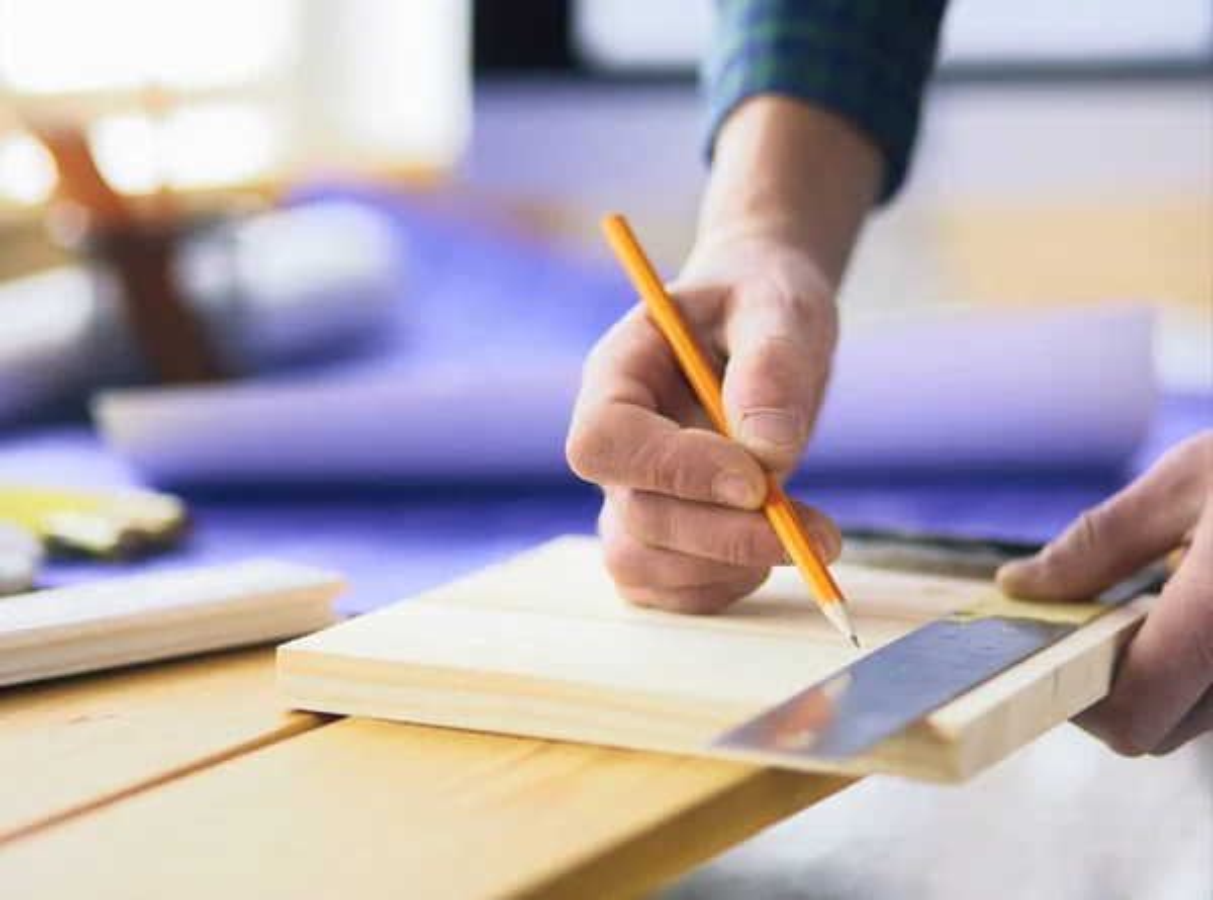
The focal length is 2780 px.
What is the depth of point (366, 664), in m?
0.847
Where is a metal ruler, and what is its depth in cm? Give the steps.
Location: (918, 674)
Edges: (716, 747), (1161, 569)
Size in pixels = √((1161 - 716)² + (747 - 569)²) = 479 px
Physical size ≈ 13.9 cm
Distance = focal length · physical size / size in pixels = 2780 · 13.9 / 479 = 80.7 cm
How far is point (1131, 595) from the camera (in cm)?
95.9
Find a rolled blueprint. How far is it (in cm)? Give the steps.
Location: (532, 401)
Edges: (112, 441), (1155, 385)
Size in pixels = √((1155 - 112)² + (441 - 385)²) = 1045 px
Physical size ≈ 49.4 cm
Distance = focal length · physical size / size in pixels = 2780 · 49.4 / 1045 = 131.4 cm
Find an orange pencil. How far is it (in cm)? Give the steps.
Location: (716, 413)
Edges: (607, 219), (858, 644)
Size in pixels = √((858 - 607)² + (644 - 219)²) = 494 px
Physical size ≈ 16.9 cm
Distance = focal length · physical size / size in pixels = 2780 · 16.9 / 494 = 95.1 cm
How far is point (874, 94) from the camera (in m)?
1.187
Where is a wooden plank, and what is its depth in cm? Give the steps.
Location: (674, 666)
Edges: (280, 654), (1110, 672)
Size in pixels = √((1110 - 280)² + (672 - 654)²) = 830 px
Physical size ≈ 25.3 cm
Distance = focal length · physical size / size in pixels = 2780 · 25.3 / 830 = 84.7 cm
